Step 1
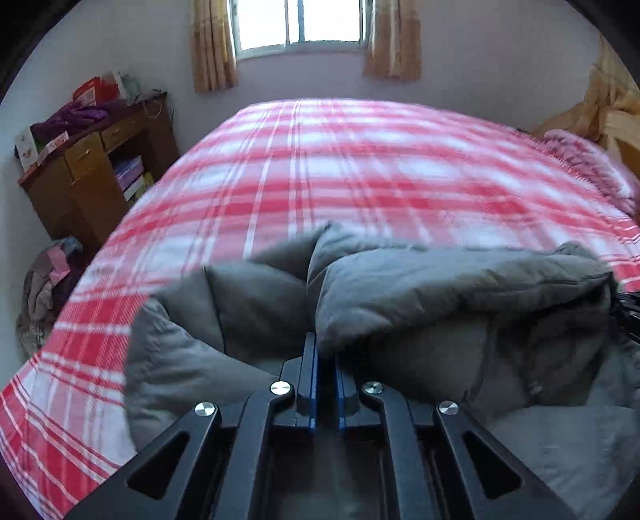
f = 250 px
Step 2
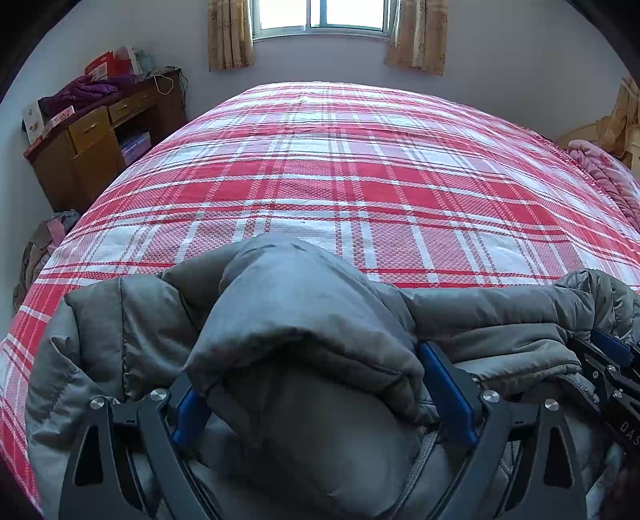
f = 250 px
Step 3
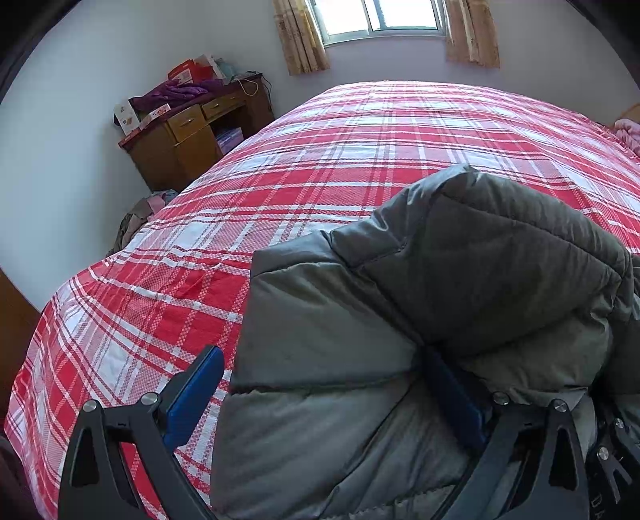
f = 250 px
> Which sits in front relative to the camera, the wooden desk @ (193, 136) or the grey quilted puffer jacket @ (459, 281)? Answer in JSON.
{"estimate": "grey quilted puffer jacket"}
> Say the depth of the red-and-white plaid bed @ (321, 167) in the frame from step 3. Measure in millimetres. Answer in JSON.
{"estimate_mm": 282}
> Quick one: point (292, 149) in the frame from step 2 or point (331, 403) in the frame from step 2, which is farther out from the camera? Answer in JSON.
{"estimate": "point (292, 149) in the frame from step 2"}
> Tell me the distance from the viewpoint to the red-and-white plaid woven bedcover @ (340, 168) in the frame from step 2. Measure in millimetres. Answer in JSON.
{"estimate_mm": 217}
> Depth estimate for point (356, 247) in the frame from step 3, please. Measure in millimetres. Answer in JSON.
{"estimate_mm": 105}
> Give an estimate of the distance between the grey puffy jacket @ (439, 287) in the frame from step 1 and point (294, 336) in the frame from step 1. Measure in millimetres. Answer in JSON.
{"estimate_mm": 78}
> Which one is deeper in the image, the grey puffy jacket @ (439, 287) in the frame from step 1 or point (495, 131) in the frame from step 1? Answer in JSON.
{"estimate": "point (495, 131) in the frame from step 1"}
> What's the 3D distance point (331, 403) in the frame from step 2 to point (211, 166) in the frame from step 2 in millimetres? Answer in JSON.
{"estimate_mm": 256}
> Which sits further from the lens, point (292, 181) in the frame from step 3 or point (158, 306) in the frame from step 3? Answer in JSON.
{"estimate": "point (292, 181) in the frame from step 3"}
